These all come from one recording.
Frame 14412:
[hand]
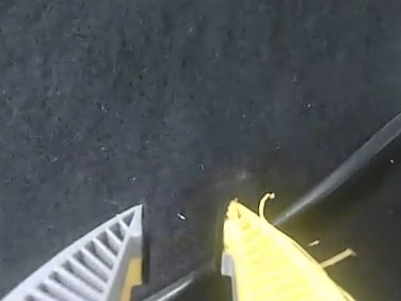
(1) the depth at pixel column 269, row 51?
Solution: 15.4 centimeters
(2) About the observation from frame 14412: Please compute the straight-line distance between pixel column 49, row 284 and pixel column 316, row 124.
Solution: 9.0 centimeters
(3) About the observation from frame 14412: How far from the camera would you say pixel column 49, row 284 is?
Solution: 9.4 centimeters
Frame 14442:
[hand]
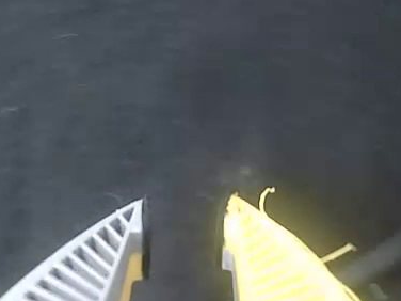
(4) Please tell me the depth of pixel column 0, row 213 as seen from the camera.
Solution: 15.6 centimeters
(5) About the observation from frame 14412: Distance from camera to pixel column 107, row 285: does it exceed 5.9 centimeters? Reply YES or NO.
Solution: YES
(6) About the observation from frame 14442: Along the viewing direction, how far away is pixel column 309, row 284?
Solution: 9.5 centimeters
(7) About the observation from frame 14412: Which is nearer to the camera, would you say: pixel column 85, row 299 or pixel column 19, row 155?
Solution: pixel column 85, row 299
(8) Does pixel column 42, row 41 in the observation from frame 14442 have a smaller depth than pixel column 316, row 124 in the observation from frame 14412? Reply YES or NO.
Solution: NO
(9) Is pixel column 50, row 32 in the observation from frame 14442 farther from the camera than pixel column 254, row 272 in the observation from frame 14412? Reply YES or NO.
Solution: YES
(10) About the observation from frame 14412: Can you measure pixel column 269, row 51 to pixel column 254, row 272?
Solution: 7.8 centimeters
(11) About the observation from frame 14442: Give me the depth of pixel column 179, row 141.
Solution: 15.9 centimeters
